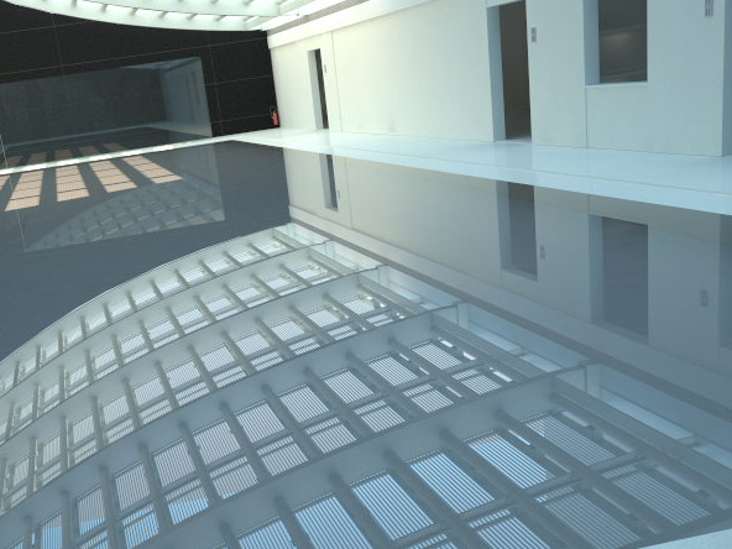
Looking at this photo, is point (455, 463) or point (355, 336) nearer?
point (455, 463)

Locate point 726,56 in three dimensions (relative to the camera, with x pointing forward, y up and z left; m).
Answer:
(14.00, 2.46, -4.22)

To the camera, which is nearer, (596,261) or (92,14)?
(596,261)

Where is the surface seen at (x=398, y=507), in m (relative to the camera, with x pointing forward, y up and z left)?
(4.18, -0.90, -0.14)

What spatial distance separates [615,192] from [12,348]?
706 centimetres

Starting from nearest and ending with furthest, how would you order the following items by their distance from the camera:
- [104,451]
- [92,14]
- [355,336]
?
[104,451] < [355,336] < [92,14]

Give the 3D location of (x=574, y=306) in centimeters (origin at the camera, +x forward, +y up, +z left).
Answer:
(733, -22, -136)

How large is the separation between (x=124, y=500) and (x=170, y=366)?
2418 mm

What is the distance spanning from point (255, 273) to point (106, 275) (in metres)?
1.98

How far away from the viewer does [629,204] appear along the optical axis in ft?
37.8

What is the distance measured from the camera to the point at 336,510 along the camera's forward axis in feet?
13.9

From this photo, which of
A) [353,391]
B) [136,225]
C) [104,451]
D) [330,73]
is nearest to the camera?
[104,451]

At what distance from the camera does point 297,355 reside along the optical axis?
687cm

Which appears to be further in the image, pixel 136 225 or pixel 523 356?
pixel 136 225

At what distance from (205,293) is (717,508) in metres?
6.25

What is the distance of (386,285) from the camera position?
8.86 m

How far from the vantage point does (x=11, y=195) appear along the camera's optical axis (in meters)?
25.1

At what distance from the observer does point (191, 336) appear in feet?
25.6

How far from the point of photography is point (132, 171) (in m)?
28.1

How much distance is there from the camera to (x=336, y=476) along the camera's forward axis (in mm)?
4608

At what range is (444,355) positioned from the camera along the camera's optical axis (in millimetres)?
6450

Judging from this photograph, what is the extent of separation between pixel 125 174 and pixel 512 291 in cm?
2034

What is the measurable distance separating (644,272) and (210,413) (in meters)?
3.73
